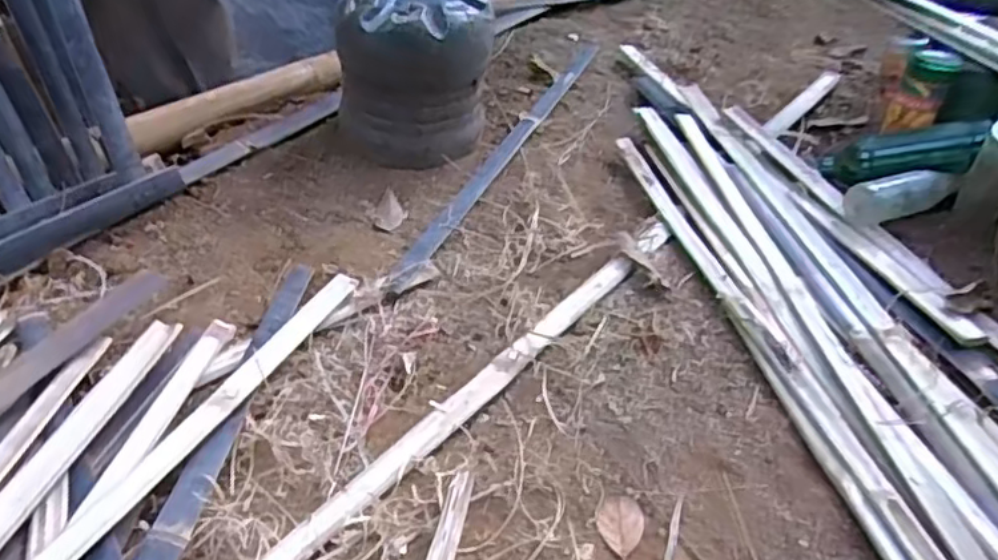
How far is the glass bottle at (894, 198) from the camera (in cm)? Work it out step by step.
Edge pixels: (843, 209), (959, 182)
Actual span ≈ 17.5 cm
Apparent span = √((959 - 843)² + (209 - 182)²) = 119 px
Focal length ≈ 750 px
Depth = focal length × actual span / apparent span = 750 × 17.5 / 119 = 110.3 cm
